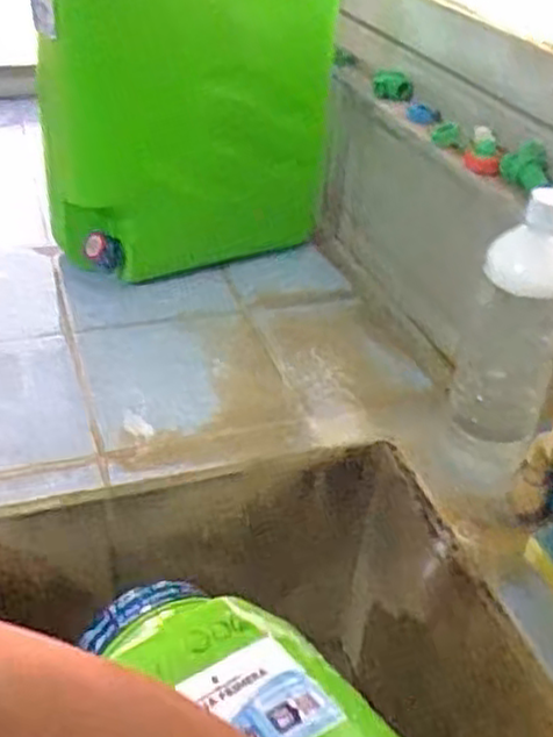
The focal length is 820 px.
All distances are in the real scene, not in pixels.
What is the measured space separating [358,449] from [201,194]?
40.1cm

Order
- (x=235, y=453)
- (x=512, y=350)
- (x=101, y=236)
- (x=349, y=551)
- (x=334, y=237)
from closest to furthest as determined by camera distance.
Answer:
(x=512, y=350) < (x=235, y=453) < (x=349, y=551) < (x=101, y=236) < (x=334, y=237)

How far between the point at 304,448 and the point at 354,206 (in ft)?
1.504

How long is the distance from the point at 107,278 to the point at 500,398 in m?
0.516

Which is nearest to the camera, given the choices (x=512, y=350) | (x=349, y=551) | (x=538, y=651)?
(x=538, y=651)

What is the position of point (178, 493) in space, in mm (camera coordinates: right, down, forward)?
(-89, 112, 749)

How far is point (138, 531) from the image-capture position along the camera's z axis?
0.757 m

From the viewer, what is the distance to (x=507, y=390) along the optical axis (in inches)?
28.77

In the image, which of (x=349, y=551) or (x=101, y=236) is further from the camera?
(x=101, y=236)

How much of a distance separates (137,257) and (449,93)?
0.437 m

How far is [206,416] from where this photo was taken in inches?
32.50

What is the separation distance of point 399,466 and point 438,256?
269 mm

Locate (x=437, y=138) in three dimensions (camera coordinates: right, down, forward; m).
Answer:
(0.181, -0.259, 0.919)

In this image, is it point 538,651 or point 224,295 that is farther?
point 224,295

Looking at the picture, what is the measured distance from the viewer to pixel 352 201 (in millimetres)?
1132

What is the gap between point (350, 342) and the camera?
95.3 cm

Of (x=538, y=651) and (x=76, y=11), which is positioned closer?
(x=538, y=651)

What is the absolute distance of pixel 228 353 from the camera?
93.0cm

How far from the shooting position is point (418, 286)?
96.5 cm

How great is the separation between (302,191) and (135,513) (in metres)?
0.501

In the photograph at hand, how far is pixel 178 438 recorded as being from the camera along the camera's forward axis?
31.23 inches

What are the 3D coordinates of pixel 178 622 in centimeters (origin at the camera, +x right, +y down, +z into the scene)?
(-6.7, 17.3, 57.2)

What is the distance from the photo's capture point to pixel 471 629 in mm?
700
